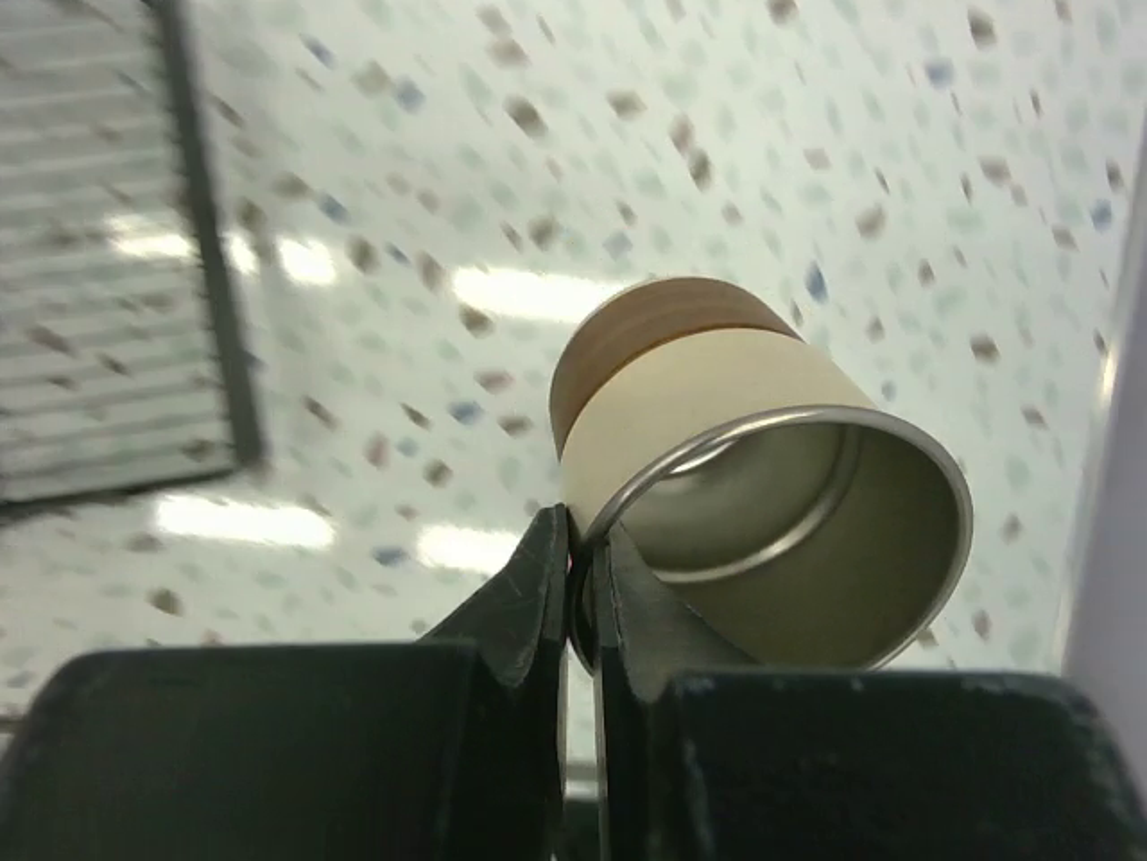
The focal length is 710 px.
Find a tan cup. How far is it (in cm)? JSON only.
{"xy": [802, 515], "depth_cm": 18.2}
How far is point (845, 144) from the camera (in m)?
0.447
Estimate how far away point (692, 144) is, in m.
0.438
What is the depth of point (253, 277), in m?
0.423
